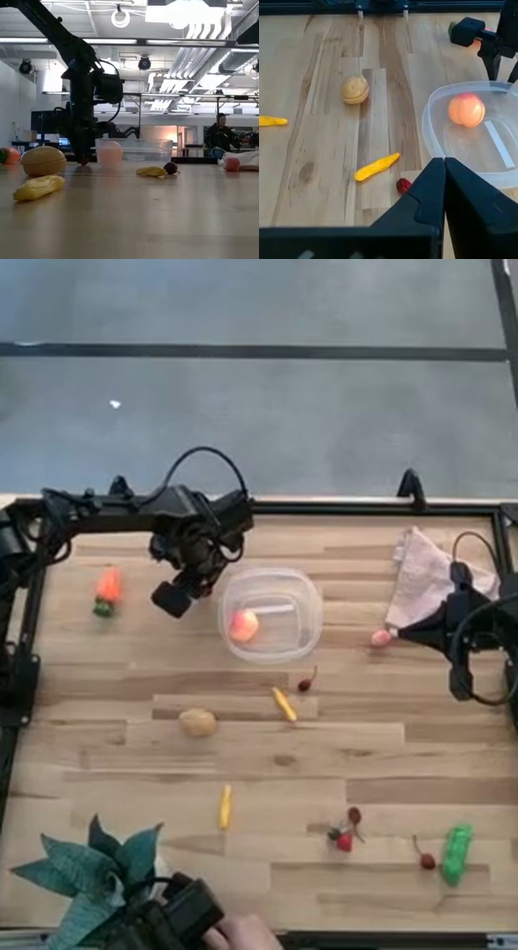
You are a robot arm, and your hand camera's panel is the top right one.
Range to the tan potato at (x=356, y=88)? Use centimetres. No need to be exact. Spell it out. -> Forty-three centimetres
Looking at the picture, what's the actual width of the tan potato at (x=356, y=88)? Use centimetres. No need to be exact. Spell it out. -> Four centimetres
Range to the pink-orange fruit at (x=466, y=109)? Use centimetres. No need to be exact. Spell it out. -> Forty-one centimetres
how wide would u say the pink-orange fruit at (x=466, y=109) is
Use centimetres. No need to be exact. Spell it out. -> Six centimetres
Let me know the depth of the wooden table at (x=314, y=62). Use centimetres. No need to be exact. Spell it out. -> Fifty-two centimetres
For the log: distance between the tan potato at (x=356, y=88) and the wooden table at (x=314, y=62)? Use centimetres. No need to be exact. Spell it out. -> Fifteen centimetres
